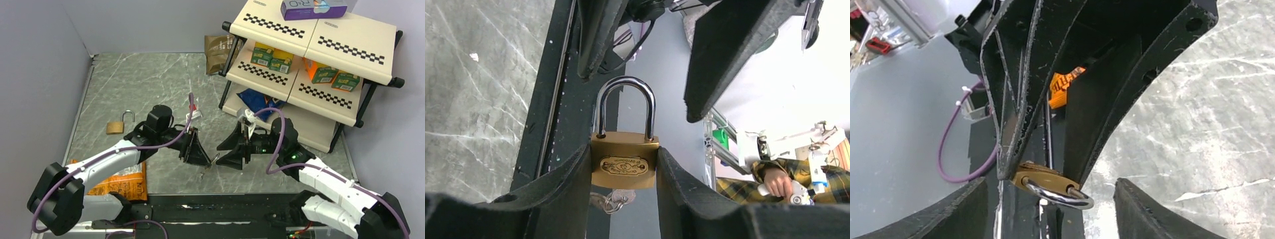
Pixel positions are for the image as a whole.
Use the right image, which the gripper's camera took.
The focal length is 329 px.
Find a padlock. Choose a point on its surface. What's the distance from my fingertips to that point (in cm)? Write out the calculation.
Where the fingertips would meet: at (1051, 185), depth ≈ 14.9 cm
Padlock: at (1040, 181), depth ≈ 17.2 cm
Forward = object depth - fingertip depth = 17.2 - 14.9 = 2.3 cm
Right of the fingertips ≈ -0.6 cm
Down from the fingertips ≈ 0.1 cm
Distance = sqrt(forward^2 + right^2 + down^2) = sqrt(2.3^2 + (-0.6)^2 + 0.1^2) = 2.4 cm
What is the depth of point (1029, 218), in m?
0.39
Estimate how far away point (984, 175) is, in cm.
45.5
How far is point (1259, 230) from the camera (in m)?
0.29
